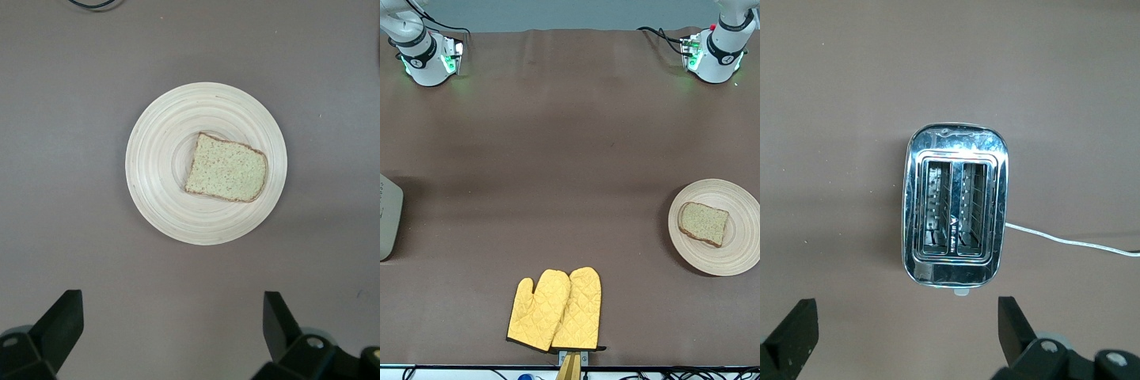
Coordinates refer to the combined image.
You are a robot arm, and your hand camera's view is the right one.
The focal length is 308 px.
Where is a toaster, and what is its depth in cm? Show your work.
Location: (957, 208)
Edge pixels: (949, 287), (958, 123)
Size in pixels = √((958 - 949)² + (287 - 123)²) = 164 px
Real size ≈ 25.0 cm
Distance = focal length · real size / size in pixels = 308 · 25.0 / 164 = 47.0 cm
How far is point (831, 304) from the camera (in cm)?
64.9
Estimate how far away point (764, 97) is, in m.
0.603
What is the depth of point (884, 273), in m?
0.644
